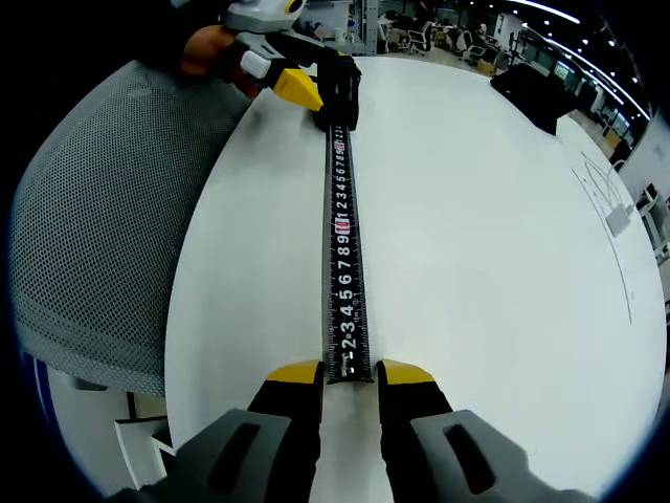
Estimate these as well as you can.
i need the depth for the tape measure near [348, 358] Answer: 0.118 m
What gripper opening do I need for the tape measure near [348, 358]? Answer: 0.023 m
